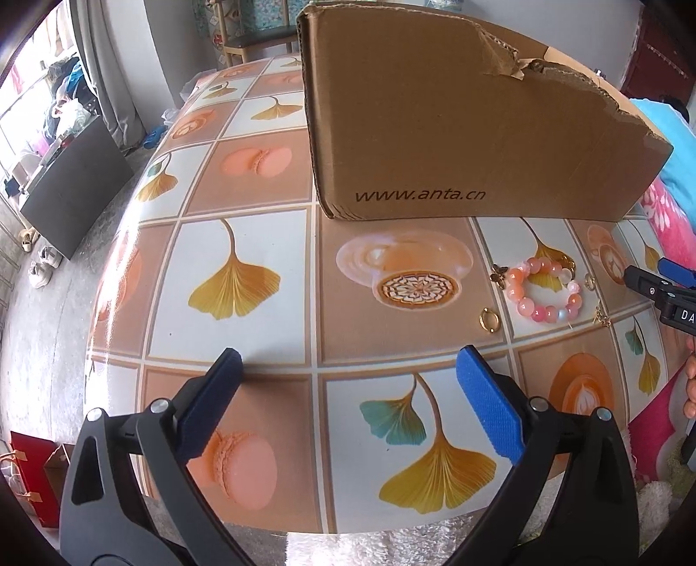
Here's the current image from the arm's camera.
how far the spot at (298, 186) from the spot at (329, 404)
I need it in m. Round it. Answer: They're about 0.13 metres apart.
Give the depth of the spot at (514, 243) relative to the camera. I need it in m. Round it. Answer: The spot at (514, 243) sits about 0.15 metres away.
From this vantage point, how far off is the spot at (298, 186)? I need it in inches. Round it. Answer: It's 7 inches away.
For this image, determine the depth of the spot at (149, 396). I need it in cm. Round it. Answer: 10 centimetres.
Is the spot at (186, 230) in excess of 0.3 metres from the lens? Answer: No
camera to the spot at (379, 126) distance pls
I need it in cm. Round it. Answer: Close to 10 centimetres.
